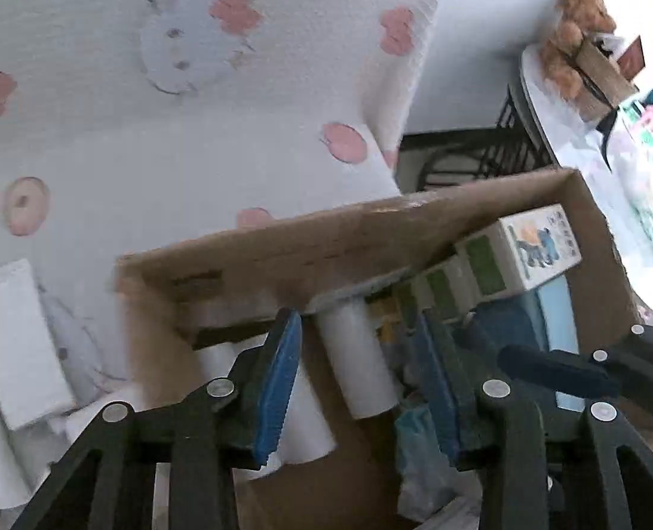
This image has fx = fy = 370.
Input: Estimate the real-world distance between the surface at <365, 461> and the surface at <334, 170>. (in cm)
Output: I get 30.2 cm.
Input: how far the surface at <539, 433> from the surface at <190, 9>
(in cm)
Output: roughly 32.2 cm
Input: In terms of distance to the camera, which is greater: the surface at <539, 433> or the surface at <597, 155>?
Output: The surface at <597, 155> is farther.
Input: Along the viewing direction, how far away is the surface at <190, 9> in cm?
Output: 22.3 cm.
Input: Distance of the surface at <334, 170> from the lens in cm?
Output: 40.2 cm from the camera.
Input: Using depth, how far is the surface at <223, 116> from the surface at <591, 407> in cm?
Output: About 39.0 cm apart.
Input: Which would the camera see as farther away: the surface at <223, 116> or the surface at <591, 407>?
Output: That would be the surface at <223, 116>.
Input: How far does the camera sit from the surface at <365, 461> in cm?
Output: It's 29.4 cm away.
